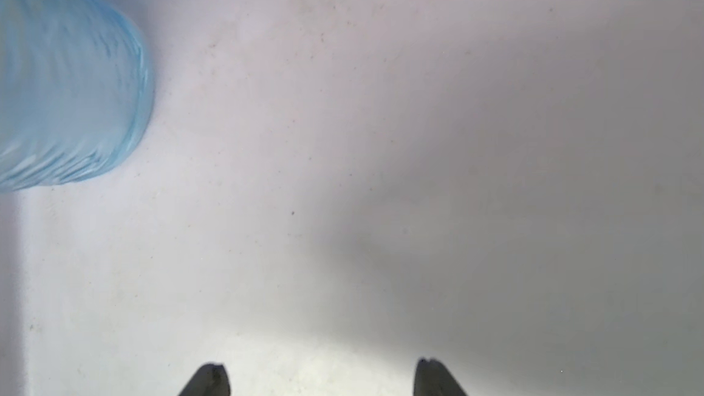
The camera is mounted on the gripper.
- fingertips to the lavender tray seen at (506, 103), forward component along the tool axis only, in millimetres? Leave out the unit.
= 53
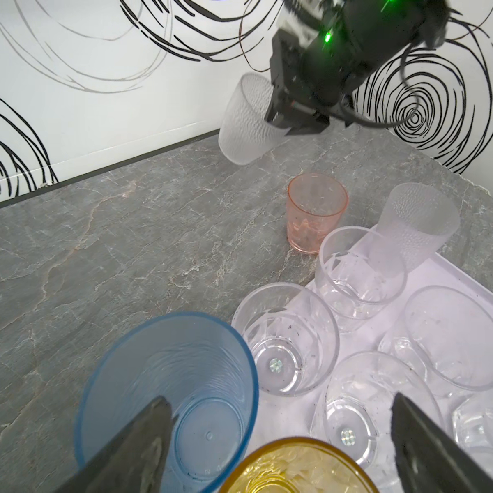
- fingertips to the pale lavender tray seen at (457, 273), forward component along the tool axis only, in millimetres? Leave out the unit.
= 254
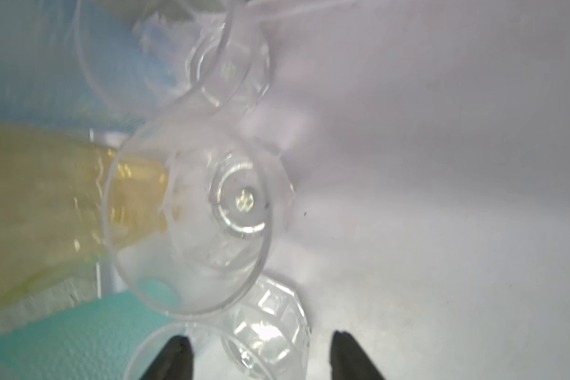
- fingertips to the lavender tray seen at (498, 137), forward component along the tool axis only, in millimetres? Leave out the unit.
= 99
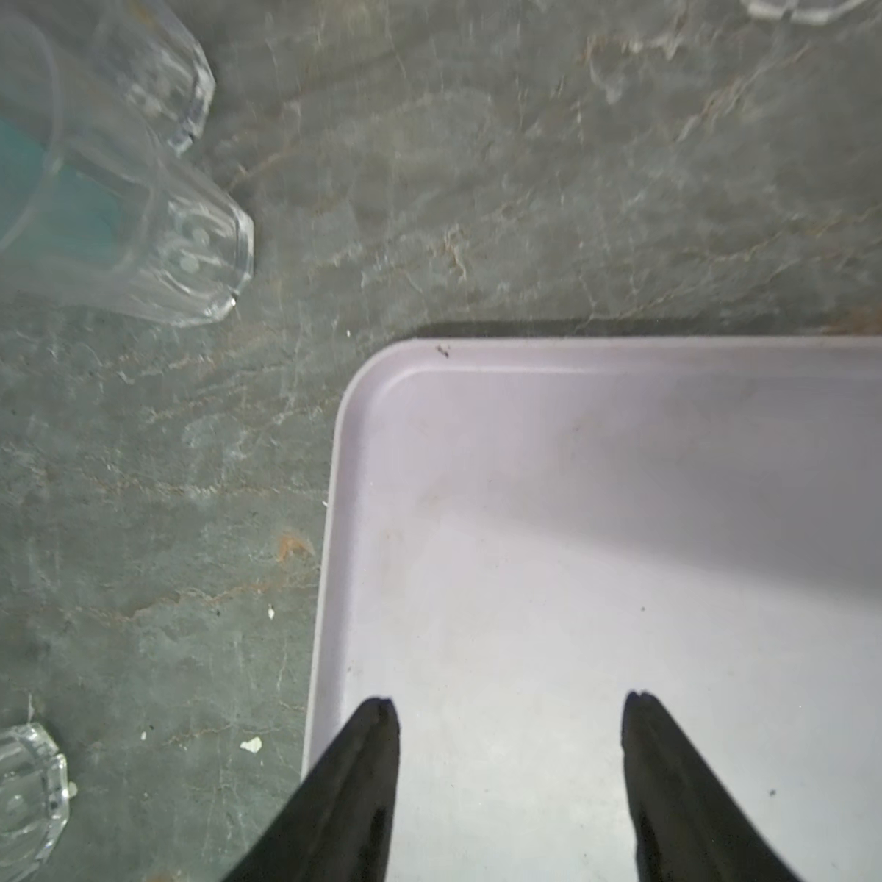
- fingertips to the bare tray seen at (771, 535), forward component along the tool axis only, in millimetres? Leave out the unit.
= 70
